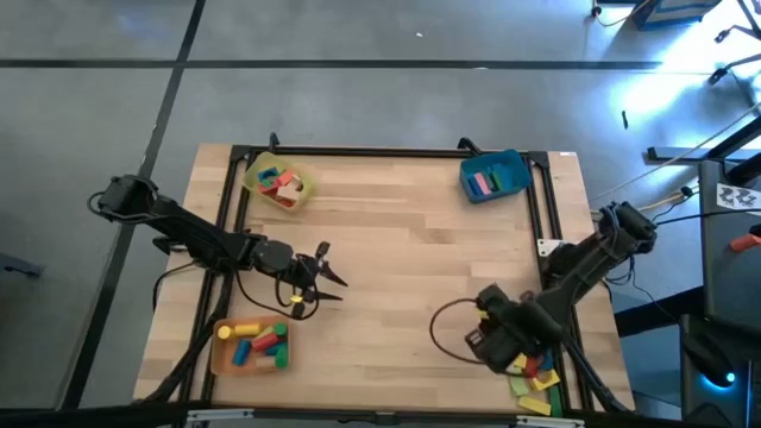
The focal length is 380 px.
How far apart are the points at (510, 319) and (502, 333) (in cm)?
3.2
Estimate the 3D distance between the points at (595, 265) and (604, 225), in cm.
9.2
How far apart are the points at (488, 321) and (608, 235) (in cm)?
30.5
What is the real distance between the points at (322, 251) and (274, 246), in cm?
13.0
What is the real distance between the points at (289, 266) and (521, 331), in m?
0.490
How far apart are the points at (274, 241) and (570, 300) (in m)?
0.557
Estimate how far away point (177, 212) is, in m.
0.729
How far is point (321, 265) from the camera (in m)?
0.881
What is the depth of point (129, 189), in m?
0.712
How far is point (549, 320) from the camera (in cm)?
61.2
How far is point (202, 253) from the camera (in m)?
0.893
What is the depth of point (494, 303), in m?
0.770
